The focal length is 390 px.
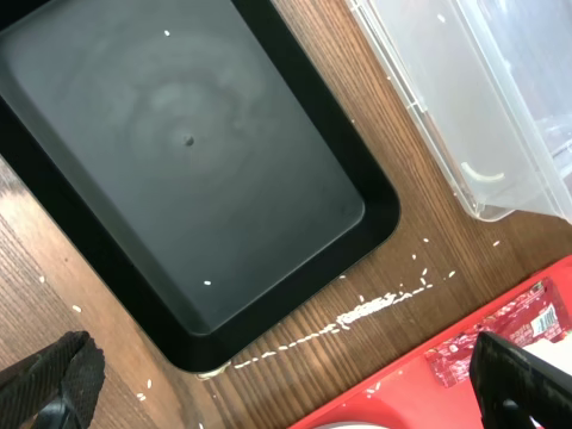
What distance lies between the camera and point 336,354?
311mm

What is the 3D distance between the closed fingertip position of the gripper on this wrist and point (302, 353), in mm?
224

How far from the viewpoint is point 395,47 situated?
0.295 metres

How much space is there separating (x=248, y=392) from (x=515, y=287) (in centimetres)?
24.2

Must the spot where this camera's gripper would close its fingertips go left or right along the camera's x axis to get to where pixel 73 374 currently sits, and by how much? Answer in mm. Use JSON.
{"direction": "left", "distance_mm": 46}

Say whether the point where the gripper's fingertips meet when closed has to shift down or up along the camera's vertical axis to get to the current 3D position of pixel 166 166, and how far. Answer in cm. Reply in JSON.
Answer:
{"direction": "up", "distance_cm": 6.9}

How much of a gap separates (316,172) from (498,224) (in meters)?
0.167

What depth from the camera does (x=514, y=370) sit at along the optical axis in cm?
7.7

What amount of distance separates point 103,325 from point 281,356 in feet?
0.444

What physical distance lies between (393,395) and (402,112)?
0.231m

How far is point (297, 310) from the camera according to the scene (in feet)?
0.994

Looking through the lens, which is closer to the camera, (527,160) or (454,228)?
(527,160)

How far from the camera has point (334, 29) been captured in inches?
11.60

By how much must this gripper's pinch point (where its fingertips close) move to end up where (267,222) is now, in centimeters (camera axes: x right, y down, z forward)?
(-1.3, -2.8, 19.8)

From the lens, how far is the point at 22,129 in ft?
0.853

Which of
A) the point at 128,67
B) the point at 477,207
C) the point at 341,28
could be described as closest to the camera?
the point at 128,67

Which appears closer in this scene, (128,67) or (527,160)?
(527,160)

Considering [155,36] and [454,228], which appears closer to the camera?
[155,36]

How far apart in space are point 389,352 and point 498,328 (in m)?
0.097

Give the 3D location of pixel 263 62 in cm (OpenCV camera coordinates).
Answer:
(-1.6, -11.2, 28.5)

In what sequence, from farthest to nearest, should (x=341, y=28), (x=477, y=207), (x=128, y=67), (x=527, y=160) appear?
1. (x=477, y=207)
2. (x=341, y=28)
3. (x=128, y=67)
4. (x=527, y=160)

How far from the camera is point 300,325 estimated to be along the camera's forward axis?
304 millimetres

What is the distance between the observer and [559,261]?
336 millimetres

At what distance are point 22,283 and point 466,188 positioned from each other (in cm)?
34.4

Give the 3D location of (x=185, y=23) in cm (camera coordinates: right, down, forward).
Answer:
(-7.2, -13.6, 27.5)

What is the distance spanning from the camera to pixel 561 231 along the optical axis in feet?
1.116

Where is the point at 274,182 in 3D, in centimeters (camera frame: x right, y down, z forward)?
(-0.9, -2.4, 29.2)
